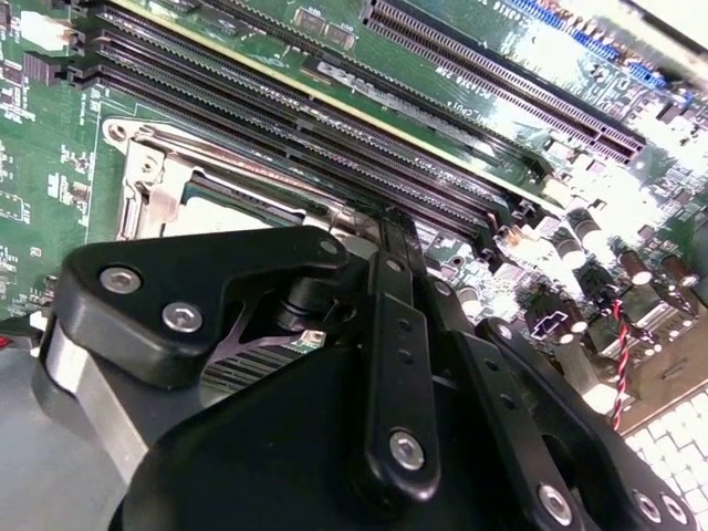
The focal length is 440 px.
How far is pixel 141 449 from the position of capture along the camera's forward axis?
0.210ft

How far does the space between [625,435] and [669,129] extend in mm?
113

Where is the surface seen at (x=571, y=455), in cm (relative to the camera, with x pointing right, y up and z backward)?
(4.7, -4.1, -9.3)

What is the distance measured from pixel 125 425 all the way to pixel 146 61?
4.12 inches

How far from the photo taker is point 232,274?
3.46 inches

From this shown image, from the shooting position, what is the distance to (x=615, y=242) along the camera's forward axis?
0.520ft

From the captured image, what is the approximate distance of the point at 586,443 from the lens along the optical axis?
3.58 inches

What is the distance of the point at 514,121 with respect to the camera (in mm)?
134

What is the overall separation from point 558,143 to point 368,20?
7.0 cm

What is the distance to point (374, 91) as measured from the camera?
126 mm

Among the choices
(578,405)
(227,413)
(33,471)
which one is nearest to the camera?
(227,413)

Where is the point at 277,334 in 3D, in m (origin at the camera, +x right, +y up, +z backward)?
(-0.019, -0.018, -0.108)

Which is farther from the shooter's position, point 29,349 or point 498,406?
point 29,349

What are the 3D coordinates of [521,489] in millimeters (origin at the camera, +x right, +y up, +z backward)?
(25, -34, -65)

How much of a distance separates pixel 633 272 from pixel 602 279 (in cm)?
1.0

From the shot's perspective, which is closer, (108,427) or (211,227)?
(108,427)

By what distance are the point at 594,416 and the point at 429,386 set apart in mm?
46

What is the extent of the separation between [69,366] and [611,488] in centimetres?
10.0

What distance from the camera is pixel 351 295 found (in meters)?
0.112

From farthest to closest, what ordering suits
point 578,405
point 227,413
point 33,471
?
point 33,471 → point 578,405 → point 227,413

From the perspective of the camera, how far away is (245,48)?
101 mm

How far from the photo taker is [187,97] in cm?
13.2

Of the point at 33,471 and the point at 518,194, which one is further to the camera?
the point at 33,471
